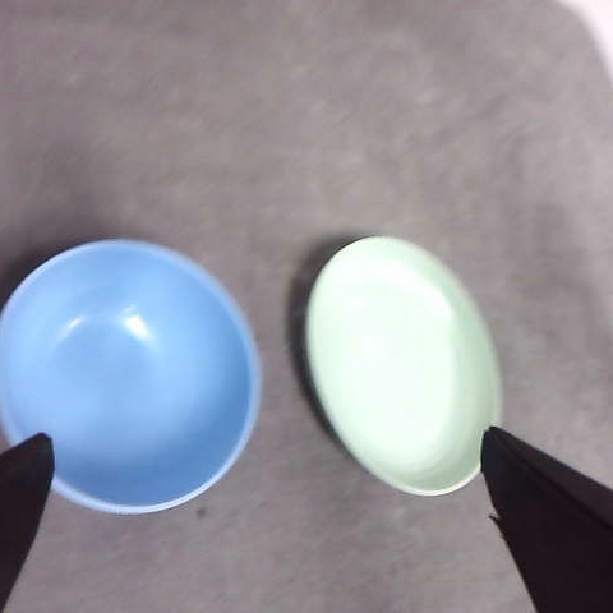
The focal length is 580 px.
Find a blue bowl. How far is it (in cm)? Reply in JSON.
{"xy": [125, 354], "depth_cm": 34.3}
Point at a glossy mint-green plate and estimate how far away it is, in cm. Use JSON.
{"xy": [404, 367], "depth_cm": 46.6}
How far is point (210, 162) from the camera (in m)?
0.425
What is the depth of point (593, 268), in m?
0.711
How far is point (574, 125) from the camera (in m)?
0.811
